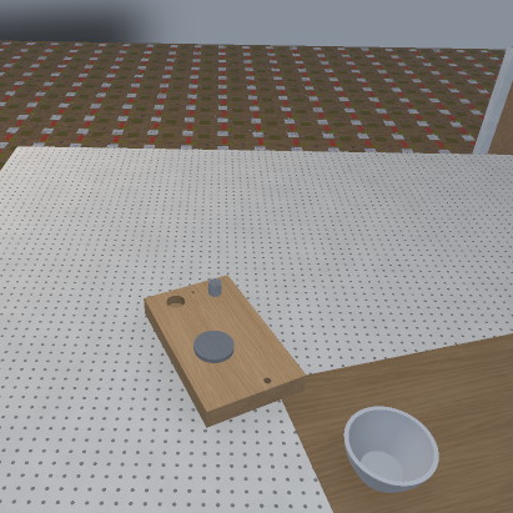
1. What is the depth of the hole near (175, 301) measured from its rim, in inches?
0.5 inches
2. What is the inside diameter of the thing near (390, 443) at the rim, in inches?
3.3 inches
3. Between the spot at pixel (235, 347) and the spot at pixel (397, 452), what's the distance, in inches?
8.5 inches
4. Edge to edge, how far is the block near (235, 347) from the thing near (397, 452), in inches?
3.2 inches
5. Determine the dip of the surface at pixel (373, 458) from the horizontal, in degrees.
1 deg
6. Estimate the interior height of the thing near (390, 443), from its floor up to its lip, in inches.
1.8 inches
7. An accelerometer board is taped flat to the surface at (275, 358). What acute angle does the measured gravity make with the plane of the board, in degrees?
90 deg
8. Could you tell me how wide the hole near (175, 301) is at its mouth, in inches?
1.0 inches
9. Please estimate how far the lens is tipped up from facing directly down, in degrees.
54 deg
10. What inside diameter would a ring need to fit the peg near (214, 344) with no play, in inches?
2.0 inches
